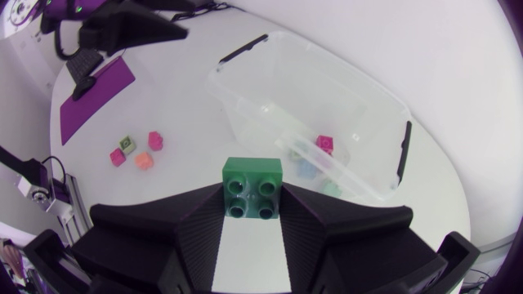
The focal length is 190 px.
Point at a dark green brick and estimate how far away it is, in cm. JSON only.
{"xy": [252, 187], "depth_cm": 9.6}
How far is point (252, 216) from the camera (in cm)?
10.0
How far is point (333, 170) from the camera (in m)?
0.179
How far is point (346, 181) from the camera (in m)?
0.174
